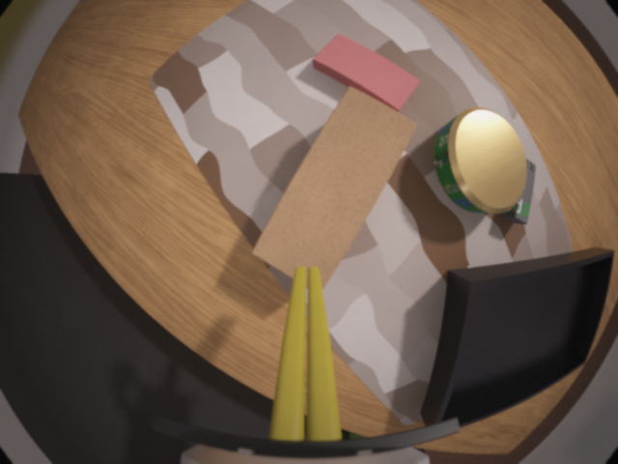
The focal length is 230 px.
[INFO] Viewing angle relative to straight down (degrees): 7°
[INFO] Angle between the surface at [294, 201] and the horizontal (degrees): 0°
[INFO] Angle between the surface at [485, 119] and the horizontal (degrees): 0°
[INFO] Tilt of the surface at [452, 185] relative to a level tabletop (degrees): 89°
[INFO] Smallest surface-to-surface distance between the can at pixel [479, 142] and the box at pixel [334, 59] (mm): 37 mm
